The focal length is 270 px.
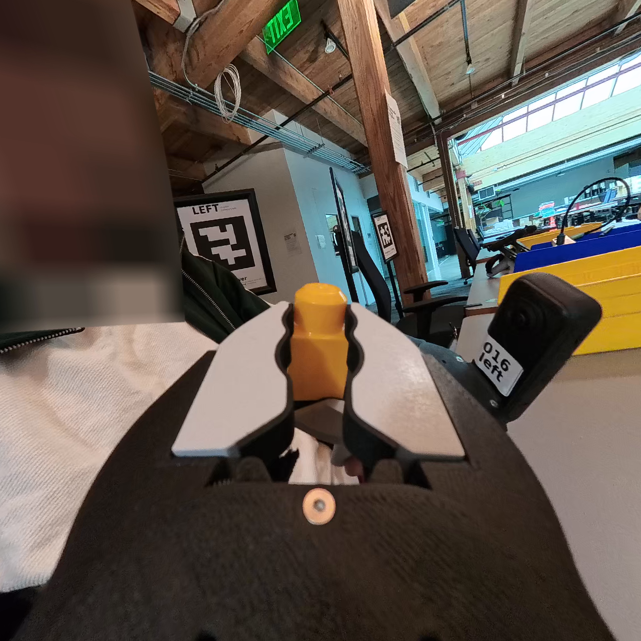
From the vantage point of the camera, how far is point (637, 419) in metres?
0.249

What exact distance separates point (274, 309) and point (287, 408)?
0.055m

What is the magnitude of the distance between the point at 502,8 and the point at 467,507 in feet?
17.569

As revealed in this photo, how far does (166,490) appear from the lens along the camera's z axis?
0.056 meters

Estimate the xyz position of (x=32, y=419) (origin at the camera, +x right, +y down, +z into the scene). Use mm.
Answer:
(-220, 76, 206)

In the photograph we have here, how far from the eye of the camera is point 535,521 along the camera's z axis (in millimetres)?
53

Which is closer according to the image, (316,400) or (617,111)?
(316,400)

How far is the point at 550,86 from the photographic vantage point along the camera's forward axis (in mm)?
4245

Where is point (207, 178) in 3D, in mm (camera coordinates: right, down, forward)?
(-1906, -2409, 4549)

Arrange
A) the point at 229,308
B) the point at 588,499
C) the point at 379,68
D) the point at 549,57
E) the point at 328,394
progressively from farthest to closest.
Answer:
the point at 549,57 → the point at 379,68 → the point at 229,308 → the point at 588,499 → the point at 328,394

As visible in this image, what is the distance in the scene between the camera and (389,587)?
41mm

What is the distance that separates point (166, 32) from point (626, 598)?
3.744m

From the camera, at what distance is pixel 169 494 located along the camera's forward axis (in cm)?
5.5

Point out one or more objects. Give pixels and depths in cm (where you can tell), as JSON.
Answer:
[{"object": "yellow block", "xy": [318, 350], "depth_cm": 13.3}, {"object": "yellow bin", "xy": [617, 277]}, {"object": "grey table", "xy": [572, 468], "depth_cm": 21.9}]

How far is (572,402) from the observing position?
0.293 metres

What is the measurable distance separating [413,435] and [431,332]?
3.722 ft

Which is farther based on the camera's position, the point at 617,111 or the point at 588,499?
the point at 617,111

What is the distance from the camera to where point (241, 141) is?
4037 mm
